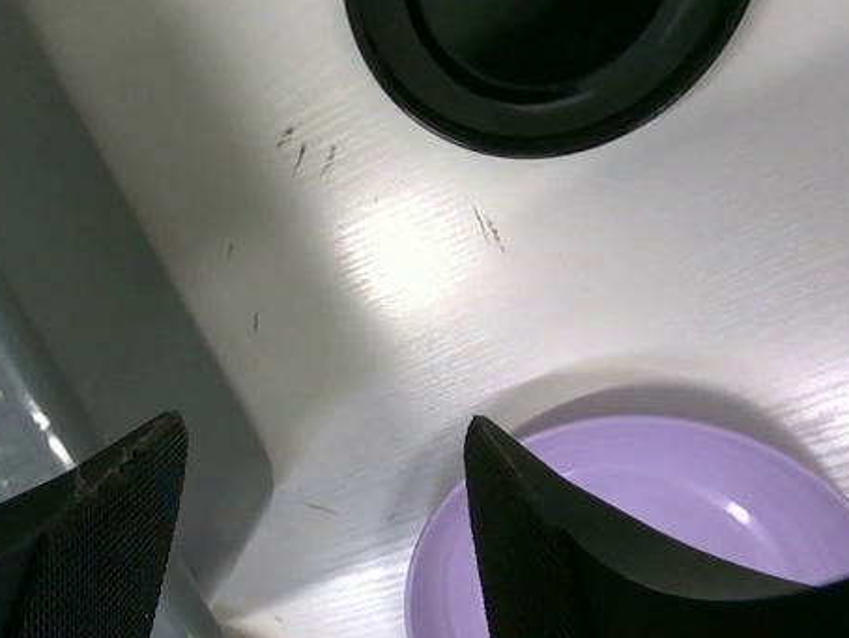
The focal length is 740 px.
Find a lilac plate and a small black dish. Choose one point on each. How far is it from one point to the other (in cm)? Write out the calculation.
Lilac plate: at (705, 483), depth ≈ 29.4 cm
Small black dish: at (532, 23), depth ≈ 27.4 cm
Difference across the image ≈ 19.2 cm
Depth difference = 29.4 - 27.4 = 2.0 cm
Distance = √(difference across the image² + depth difference²) = √(19.2² + 2.0²) = 19.3 cm
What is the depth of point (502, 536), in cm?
10.9
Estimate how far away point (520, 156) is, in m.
0.284
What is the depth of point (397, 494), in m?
0.350
